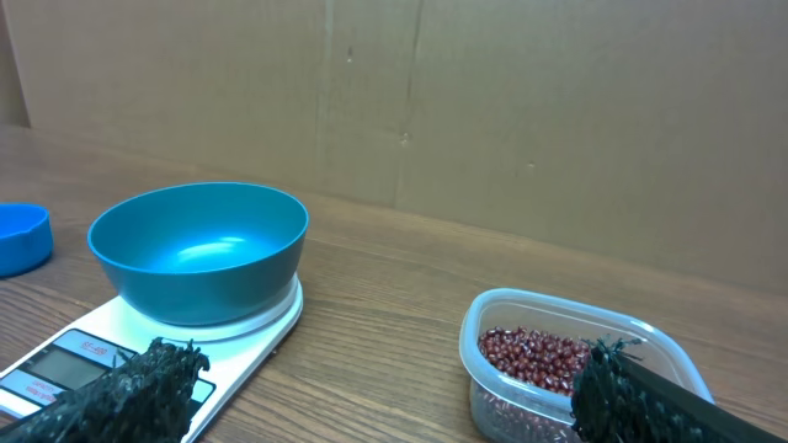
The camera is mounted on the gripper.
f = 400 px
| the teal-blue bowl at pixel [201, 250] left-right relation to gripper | Left |
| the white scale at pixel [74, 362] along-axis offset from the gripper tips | 14.6 centimeters |
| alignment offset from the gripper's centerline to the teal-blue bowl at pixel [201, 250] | Left: 18.9 centimeters, down: 12.0 centimeters |
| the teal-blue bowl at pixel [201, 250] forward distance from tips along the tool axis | 27.2 centimeters |
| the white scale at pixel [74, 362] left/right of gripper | Left |
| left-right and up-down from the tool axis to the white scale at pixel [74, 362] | Left: 23.1 centimeters, down: 14.4 centimeters |
